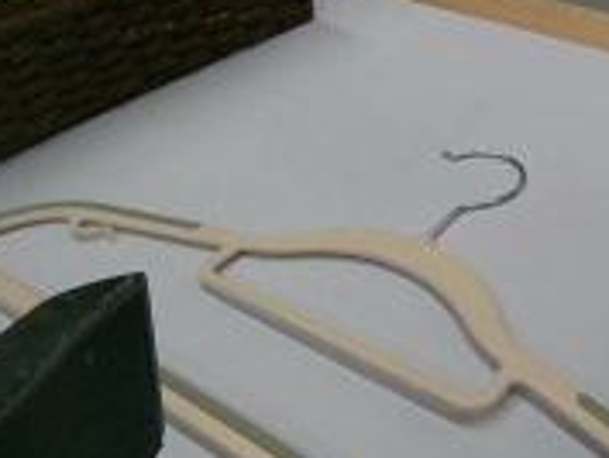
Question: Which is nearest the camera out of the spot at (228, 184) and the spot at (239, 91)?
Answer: the spot at (228, 184)

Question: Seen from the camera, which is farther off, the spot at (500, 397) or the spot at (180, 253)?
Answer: the spot at (180, 253)

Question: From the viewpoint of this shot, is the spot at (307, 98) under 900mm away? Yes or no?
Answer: yes

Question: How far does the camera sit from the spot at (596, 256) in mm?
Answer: around 310mm

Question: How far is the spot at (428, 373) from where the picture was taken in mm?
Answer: around 277mm

